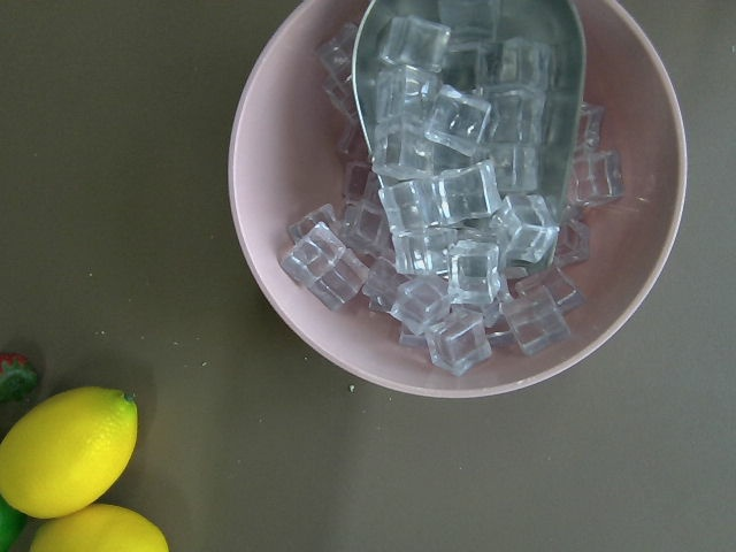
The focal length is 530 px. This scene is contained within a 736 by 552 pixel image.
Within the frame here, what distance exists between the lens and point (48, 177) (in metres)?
0.36

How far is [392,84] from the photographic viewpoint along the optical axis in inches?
9.77

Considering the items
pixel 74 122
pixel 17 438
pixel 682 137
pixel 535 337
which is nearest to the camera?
pixel 682 137

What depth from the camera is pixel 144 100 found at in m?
0.35

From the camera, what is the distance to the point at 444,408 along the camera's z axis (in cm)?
33.7

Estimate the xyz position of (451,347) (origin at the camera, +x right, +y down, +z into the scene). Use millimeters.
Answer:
(39, 35, 255)

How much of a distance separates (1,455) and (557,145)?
34.9 cm

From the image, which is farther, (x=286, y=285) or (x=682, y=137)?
(x=286, y=285)

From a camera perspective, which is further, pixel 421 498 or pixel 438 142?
pixel 421 498

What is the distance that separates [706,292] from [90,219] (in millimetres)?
394

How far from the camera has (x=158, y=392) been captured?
14.04 inches

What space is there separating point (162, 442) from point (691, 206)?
36.8 centimetres

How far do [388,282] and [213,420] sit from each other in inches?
6.50

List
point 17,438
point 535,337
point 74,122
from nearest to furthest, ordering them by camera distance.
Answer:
point 535,337, point 17,438, point 74,122

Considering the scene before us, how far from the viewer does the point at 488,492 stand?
33.6cm

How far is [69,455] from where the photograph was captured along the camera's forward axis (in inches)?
12.01

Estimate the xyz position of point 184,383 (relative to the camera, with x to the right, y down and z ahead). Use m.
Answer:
(-0.123, 0.073, 0.355)

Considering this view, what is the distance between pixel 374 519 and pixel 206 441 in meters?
0.12

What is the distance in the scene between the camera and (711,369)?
0.32 metres

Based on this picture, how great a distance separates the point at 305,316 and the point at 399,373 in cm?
5.3

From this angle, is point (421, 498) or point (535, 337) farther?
point (421, 498)

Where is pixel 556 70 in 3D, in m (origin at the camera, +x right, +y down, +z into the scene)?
(0.082, -0.090, 0.234)

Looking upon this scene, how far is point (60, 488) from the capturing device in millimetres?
304
